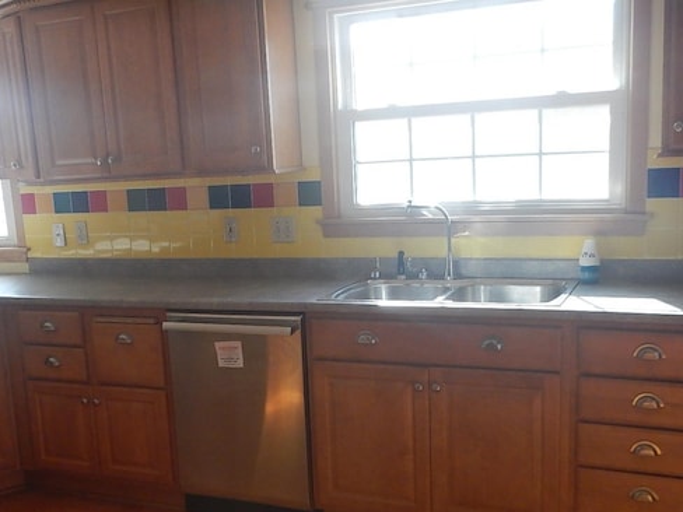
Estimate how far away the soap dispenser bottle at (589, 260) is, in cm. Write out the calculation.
Endpoints: (589, 238), (589, 283)
True size ≈ 15.4 cm
Apparent size = 283 − 238 = 45 px
Focal length ≈ 870 px
Distance from the camera = focal length × true size ÷ apparent size = 870 × 15.4 ÷ 45 = 297.7 cm
